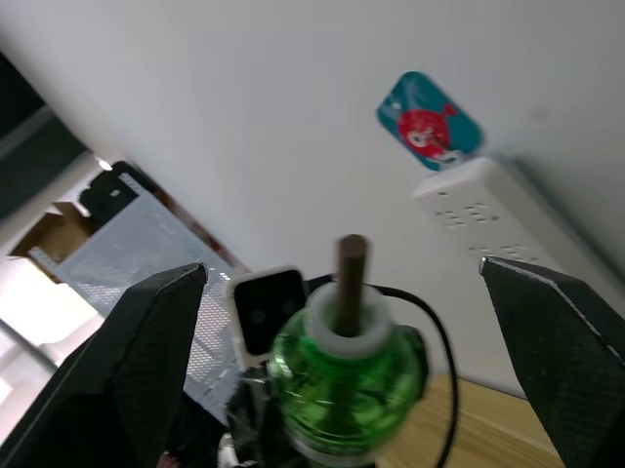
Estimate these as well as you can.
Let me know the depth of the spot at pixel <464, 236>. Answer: 32.0 centimetres
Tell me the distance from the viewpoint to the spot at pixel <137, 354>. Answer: 6.4 centimetres
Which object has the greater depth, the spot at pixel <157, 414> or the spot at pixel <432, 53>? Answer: the spot at pixel <432, 53>
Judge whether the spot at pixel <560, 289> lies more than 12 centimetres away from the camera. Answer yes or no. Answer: no
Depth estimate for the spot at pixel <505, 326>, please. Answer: 9.2 centimetres
